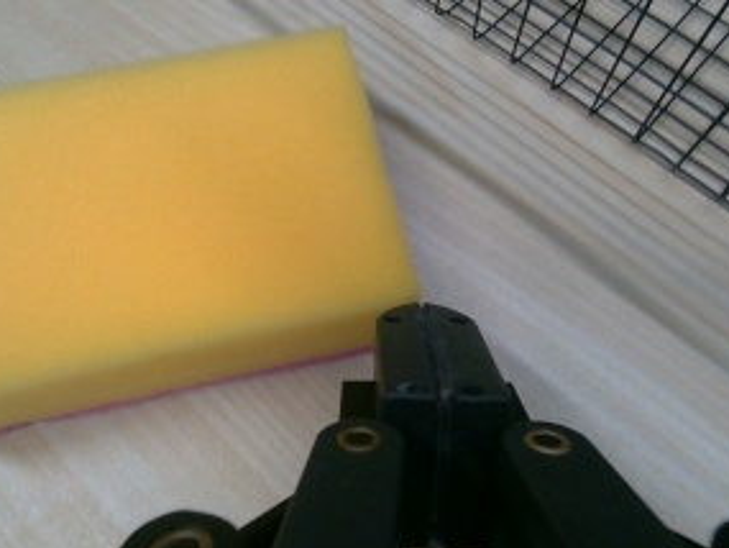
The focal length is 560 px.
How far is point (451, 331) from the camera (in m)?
0.089
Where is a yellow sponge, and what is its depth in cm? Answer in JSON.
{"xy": [124, 236], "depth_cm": 10.8}
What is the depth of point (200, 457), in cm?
12.3
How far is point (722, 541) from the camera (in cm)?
5.4
